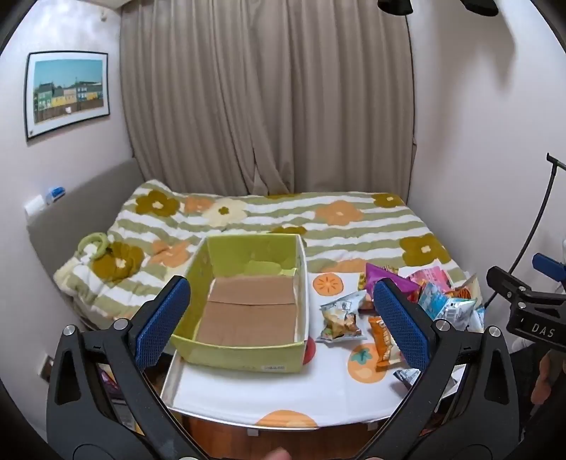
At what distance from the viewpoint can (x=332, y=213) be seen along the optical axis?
130.1cm

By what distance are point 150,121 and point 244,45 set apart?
918 mm

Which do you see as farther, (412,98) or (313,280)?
(412,98)

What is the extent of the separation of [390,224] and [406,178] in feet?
1.736

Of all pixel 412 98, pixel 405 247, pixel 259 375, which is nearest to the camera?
pixel 259 375

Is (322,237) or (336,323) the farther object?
(322,237)

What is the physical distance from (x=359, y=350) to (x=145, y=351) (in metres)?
0.487

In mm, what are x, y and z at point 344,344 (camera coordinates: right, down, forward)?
(144, 293, 432)

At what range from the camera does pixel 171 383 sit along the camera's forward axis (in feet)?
1.075

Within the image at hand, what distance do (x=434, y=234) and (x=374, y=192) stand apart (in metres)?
0.630

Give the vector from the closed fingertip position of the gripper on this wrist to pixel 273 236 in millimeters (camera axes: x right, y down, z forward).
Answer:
(-24, 16, 488)

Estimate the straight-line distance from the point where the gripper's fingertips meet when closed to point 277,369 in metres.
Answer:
0.355

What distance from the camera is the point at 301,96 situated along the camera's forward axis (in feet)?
4.313

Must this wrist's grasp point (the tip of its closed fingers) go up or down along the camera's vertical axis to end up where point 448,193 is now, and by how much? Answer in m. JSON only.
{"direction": "up", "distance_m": 0.175}

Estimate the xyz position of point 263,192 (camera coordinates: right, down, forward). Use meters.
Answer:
(-0.144, -0.193, 1.599)

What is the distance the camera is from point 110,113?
1.159 meters

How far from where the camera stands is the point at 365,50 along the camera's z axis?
1.100m

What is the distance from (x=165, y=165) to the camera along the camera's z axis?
1521mm

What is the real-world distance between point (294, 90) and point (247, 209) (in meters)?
0.864

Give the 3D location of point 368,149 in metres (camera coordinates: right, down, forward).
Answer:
(0.625, -0.501, 1.456)

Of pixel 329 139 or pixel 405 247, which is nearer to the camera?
pixel 405 247

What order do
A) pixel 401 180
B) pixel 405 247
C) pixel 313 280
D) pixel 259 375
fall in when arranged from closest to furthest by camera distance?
pixel 259 375
pixel 313 280
pixel 405 247
pixel 401 180

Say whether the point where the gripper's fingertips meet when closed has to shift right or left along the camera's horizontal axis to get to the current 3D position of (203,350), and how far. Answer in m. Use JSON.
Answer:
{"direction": "left", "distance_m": 0.151}

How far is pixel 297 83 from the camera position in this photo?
1.270 m

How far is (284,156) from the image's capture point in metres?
1.479

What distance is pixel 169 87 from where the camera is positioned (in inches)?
49.54

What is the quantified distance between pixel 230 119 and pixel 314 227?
0.906 m
